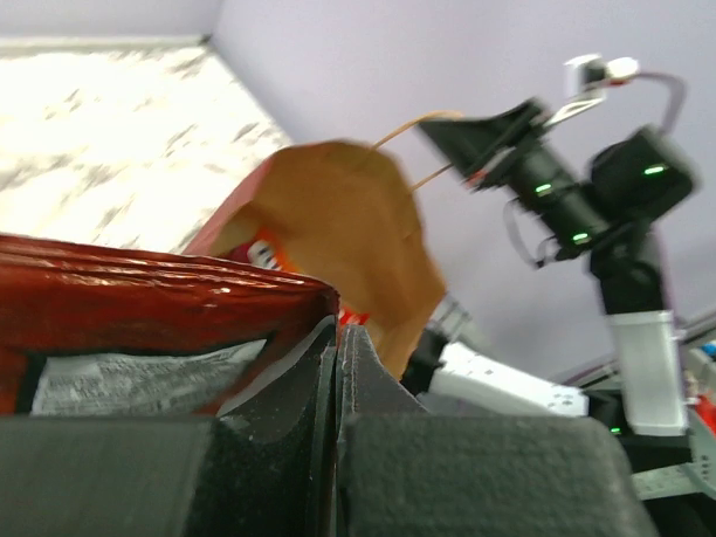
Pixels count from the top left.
1. Does the spot at (262, 109) or the spot at (672, 101) sit farther from the camera?
the spot at (262, 109)
2. Give me the depth of the spot at (493, 71). A rough figure will do.
738 mm
3. How far back from the lens is the spot at (711, 139)? A rough figure will do.
622 mm
4. how far away is the spot at (428, 377) from the camera in this shot
A rough figure will do.
614 mm
